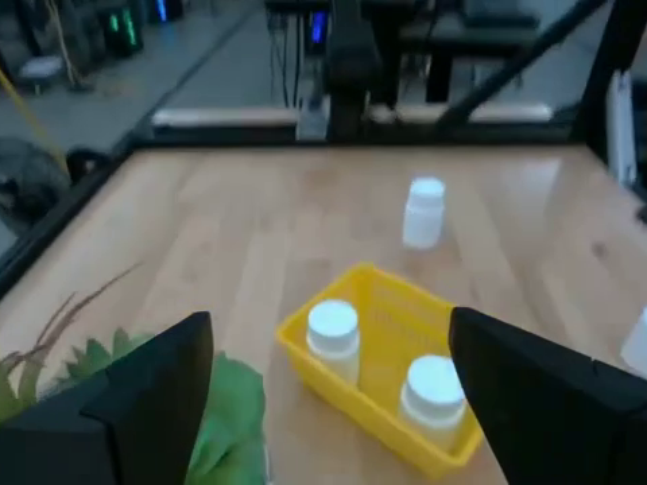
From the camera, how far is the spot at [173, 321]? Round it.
It's about 43 centimeters away.

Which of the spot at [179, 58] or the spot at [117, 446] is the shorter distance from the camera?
The spot at [117, 446] is closer to the camera.

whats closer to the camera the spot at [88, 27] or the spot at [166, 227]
Should be the spot at [166, 227].

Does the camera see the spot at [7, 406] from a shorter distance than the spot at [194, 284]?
Yep.

